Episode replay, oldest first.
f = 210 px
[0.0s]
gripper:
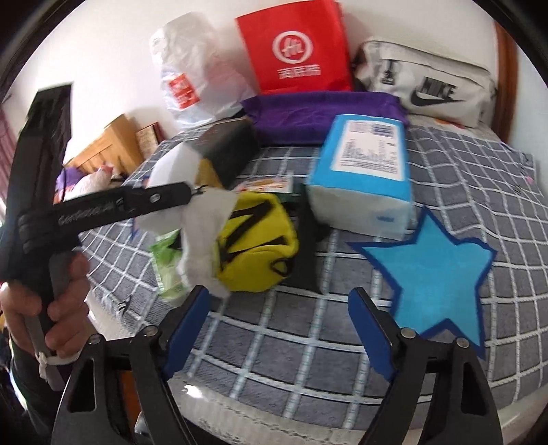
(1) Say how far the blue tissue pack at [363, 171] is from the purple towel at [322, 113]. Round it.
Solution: Around 29 centimetres
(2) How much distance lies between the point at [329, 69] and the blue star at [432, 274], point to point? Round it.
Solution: Around 45 centimetres
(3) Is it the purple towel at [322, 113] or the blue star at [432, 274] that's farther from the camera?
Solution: The purple towel
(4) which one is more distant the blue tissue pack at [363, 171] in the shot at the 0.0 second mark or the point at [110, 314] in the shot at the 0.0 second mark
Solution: The point at [110, 314] in the shot at the 0.0 second mark
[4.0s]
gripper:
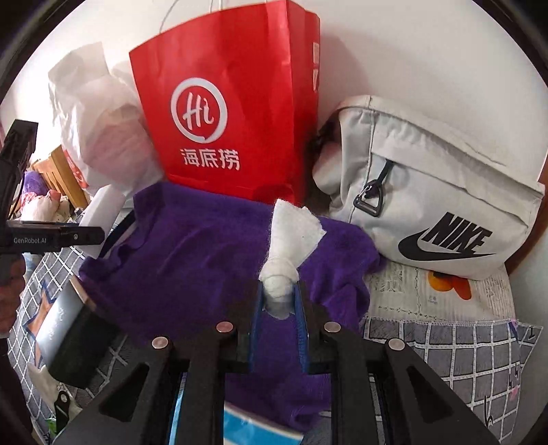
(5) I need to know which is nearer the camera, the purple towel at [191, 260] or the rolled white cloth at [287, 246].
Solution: The rolled white cloth
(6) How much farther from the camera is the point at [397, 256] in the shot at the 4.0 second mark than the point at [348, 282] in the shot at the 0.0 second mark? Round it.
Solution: 6 centimetres
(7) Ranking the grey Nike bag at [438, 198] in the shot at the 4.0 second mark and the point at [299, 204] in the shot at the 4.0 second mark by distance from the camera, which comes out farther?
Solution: The point at [299, 204] in the shot at the 4.0 second mark
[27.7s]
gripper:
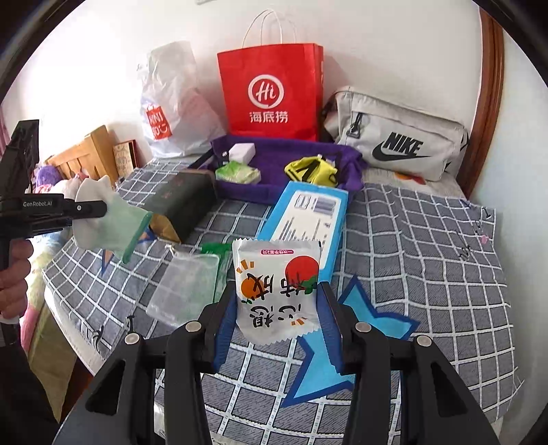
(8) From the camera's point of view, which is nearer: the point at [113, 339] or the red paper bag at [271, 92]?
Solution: The point at [113, 339]
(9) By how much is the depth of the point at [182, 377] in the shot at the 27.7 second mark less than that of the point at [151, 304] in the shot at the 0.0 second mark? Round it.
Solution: 14 centimetres
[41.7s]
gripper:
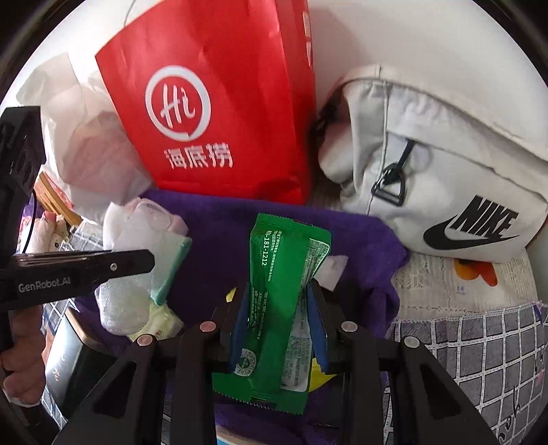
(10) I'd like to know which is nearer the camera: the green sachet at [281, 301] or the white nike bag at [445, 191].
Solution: The green sachet
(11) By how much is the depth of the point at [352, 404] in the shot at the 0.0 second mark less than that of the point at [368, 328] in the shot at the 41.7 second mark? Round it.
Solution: 4 centimetres
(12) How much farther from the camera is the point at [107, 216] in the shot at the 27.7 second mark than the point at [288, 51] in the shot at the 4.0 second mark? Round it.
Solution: 4 centimetres
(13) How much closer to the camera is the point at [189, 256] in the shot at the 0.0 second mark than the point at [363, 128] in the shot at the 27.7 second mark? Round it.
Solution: 24 centimetres
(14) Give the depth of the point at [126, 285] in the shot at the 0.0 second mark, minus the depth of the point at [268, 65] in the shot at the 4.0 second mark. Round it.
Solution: 7 centimetres
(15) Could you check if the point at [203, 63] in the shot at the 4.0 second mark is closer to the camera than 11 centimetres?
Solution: No
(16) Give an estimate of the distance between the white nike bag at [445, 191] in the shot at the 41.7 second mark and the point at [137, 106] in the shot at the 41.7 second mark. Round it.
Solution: Around 32 centimetres
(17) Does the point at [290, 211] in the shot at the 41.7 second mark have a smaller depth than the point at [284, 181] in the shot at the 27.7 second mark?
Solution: Yes
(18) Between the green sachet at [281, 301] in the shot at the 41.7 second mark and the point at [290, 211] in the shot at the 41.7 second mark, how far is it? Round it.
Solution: Around 12 centimetres
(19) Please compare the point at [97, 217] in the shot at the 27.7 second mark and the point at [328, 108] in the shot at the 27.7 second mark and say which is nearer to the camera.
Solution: The point at [97, 217] in the shot at the 27.7 second mark
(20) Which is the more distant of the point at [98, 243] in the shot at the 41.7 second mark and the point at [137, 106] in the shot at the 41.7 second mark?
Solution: The point at [98, 243] in the shot at the 41.7 second mark
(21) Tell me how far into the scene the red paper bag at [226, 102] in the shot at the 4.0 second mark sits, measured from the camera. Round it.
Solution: Around 19 centimetres
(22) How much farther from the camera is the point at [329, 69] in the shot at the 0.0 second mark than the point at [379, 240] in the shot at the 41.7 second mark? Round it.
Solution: 17 centimetres
